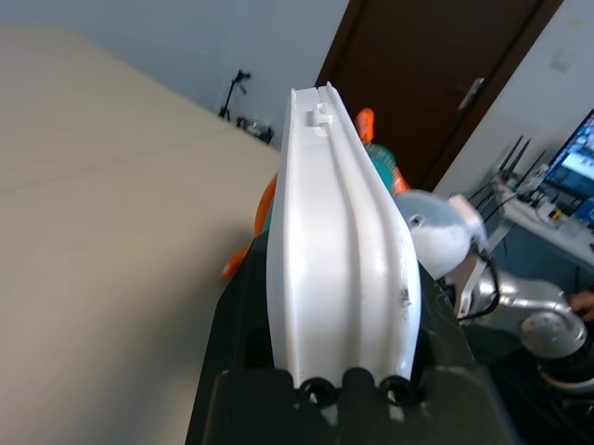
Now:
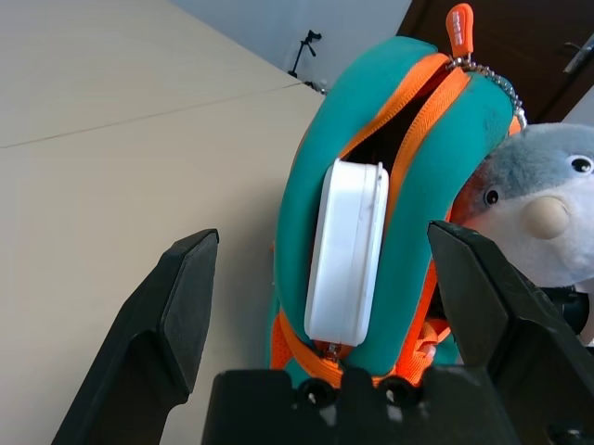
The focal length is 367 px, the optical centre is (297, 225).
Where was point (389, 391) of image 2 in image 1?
on the gripper
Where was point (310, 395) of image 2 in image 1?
on the gripper
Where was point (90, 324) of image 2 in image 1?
[97, 343]
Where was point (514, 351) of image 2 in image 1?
on the gripper
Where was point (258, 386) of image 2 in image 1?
on the gripper
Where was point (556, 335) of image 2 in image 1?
on the gripper
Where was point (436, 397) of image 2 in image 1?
on the gripper
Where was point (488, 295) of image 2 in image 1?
on the gripper
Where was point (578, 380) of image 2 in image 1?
on the gripper
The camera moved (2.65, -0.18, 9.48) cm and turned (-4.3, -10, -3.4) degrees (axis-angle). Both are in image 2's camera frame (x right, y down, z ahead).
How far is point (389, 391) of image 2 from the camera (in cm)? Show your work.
Match in image 1: it moves with the camera, so can't triangulate
Depth by eye ≈ 6.3 cm
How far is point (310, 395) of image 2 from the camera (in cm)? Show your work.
Match in image 1: it moves with the camera, so can't triangulate
Depth by eye ≈ 6.5 cm
